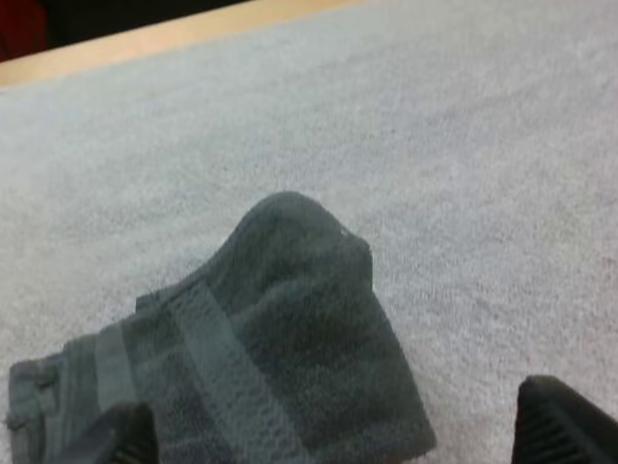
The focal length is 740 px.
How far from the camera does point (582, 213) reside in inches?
15.64

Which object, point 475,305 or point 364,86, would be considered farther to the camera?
point 364,86

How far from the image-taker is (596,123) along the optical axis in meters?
0.450

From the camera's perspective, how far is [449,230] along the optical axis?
0.401 meters

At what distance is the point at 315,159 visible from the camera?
0.461 m

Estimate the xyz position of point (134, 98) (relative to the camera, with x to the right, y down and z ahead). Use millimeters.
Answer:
(-125, -95, 535)

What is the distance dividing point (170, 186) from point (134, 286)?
3.20 inches

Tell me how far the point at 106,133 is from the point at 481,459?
334 millimetres

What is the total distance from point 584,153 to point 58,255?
1.021ft

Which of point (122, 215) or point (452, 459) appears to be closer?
point (452, 459)

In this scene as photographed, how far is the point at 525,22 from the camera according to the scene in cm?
53.7

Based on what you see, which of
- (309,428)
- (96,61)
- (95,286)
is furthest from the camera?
(96,61)

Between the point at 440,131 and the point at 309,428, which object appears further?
the point at 440,131

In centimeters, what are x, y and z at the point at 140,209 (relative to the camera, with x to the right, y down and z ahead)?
(-10.3, -1.4, 45.3)

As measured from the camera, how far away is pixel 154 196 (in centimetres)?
45.9

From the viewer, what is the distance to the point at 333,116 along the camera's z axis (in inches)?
19.28

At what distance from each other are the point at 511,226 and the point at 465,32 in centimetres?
19.8

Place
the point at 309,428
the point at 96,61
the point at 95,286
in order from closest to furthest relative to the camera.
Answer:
the point at 309,428 → the point at 95,286 → the point at 96,61

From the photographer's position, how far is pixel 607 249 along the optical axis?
0.376 meters

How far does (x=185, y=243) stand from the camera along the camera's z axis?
426 mm

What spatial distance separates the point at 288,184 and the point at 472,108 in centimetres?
12.9

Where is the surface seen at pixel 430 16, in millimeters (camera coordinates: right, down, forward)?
(90, -159, 556)
